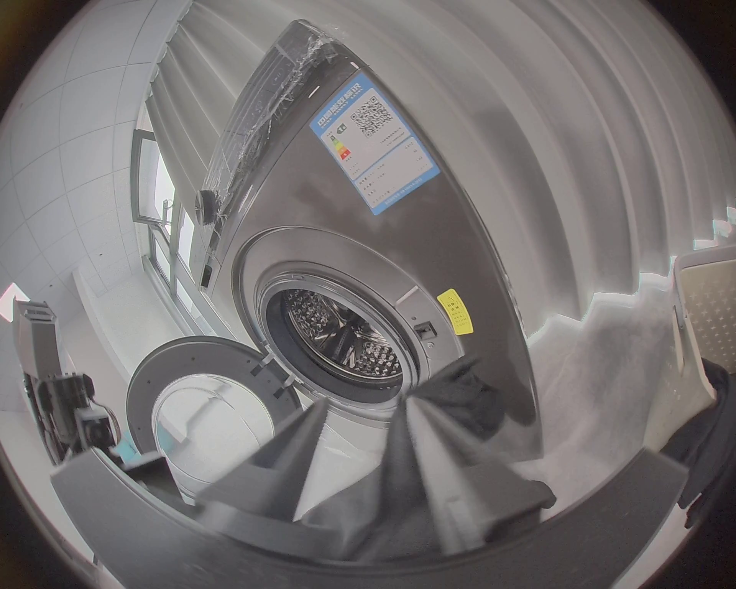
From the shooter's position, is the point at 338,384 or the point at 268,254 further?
the point at 338,384

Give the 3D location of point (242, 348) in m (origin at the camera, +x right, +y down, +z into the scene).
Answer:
(-0.291, 0.127, 0.404)

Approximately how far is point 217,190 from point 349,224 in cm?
22.1

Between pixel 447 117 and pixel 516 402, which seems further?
pixel 516 402

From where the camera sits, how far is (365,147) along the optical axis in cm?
14.1

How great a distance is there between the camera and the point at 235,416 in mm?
329

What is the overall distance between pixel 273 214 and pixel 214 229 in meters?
0.147

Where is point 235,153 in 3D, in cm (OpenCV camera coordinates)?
(-16.0, -16.9, 18.0)

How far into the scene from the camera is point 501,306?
16.4 centimetres

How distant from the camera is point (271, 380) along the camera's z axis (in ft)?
1.375

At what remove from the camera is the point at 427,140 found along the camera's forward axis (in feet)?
0.409

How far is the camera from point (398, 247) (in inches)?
6.99

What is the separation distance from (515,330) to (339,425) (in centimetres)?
55.4

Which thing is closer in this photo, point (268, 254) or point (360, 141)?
point (360, 141)

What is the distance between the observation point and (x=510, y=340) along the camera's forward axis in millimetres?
176

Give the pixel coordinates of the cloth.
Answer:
(461, 400)

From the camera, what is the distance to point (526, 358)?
17.9 cm

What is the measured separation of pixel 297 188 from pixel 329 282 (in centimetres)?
11.5
